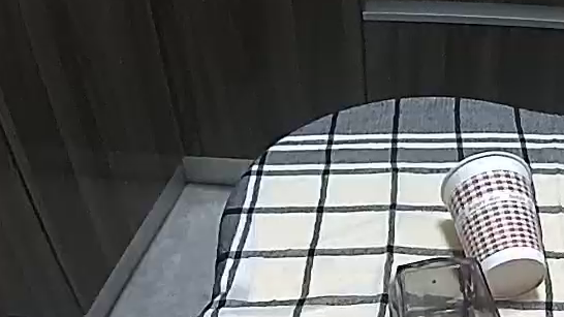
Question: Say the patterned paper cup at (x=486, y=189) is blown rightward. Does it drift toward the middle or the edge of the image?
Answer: the edge

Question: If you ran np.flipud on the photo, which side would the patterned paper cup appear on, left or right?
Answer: right

